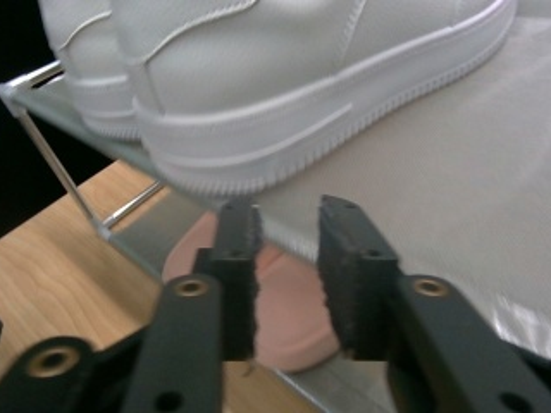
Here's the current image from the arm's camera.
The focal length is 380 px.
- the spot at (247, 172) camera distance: 17cm
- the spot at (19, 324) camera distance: 36cm
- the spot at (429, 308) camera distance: 6cm
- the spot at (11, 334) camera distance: 36cm
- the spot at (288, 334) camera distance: 28cm
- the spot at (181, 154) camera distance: 16cm
